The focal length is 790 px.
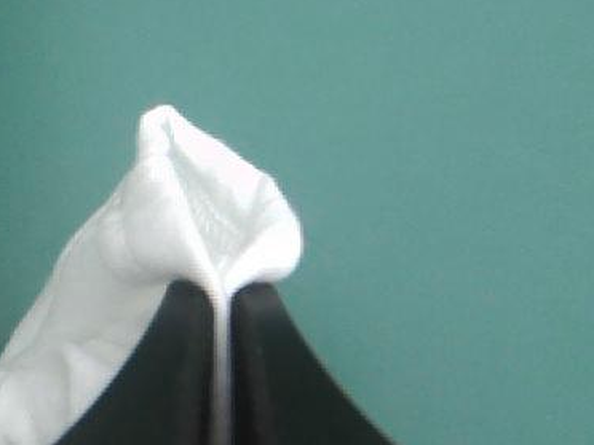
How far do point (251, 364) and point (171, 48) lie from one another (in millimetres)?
186

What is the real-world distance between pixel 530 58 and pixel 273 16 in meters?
0.089

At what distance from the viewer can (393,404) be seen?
0.845ft

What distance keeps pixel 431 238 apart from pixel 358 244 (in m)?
0.024

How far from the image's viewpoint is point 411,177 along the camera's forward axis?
267 mm

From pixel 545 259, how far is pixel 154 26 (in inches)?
5.90

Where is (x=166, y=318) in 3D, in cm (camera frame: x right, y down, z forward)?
(-1.7, 1.3, 10.5)

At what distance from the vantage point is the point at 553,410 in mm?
264

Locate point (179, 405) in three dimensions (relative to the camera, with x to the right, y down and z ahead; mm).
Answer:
(-12, 19, 85)

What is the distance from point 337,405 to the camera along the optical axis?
0.290 ft

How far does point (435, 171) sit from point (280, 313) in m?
0.169

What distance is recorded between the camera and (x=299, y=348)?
0.100 metres

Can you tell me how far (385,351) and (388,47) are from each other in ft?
0.332

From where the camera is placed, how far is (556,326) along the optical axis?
0.877ft

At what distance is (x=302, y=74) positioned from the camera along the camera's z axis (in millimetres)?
266

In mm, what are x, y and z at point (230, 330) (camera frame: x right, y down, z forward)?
(-9, 14, 105)

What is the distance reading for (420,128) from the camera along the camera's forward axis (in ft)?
0.884

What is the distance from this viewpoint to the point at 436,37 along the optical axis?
274 mm
